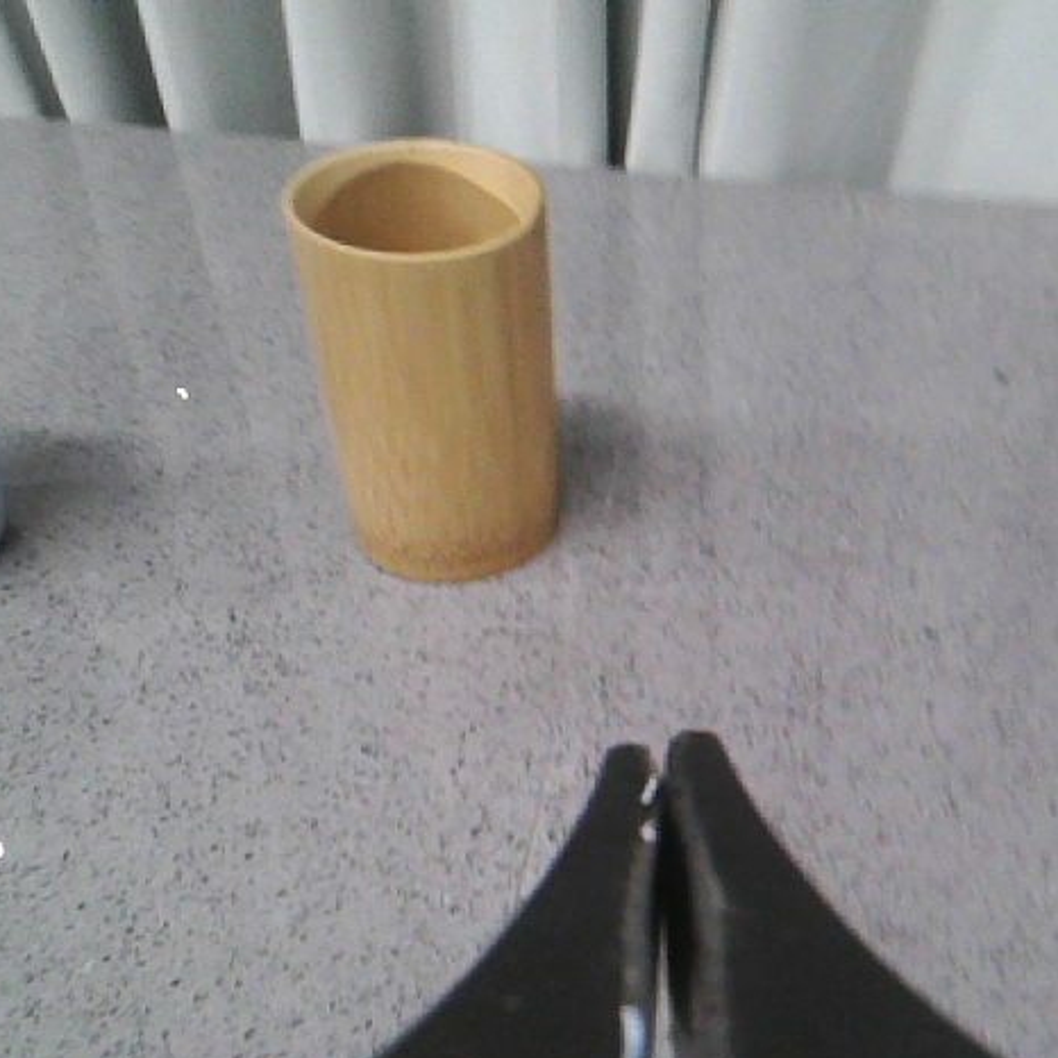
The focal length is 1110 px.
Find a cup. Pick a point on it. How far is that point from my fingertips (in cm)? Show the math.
Where the fingertips would meet: at (684, 825), depth ≈ 11.7 cm
Cup: at (418, 237), depth ≈ 38.9 cm
Ahead = object depth − fingertip depth = 38.9 − 11.7 = 27.2 cm
Right of the fingertips ≈ -8.5 cm
Down from the fingertips ≈ -13.0 cm
Straight-line distance = √(ahead² + right² + down²) = √(27.2² + (-8.5)² + (-13.0)²) = 31.3 cm
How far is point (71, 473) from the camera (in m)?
0.44
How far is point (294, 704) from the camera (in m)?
0.36
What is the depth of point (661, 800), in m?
0.10
